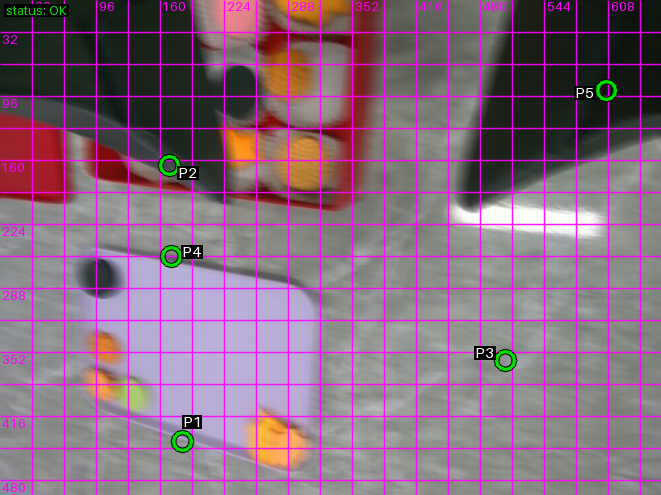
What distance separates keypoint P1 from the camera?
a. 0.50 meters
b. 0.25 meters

a.

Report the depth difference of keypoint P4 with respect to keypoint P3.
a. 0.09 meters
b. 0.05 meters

a.

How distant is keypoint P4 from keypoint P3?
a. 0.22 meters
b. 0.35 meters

b.

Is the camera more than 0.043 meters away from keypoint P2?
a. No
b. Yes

b.

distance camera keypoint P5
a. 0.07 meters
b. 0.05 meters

a.

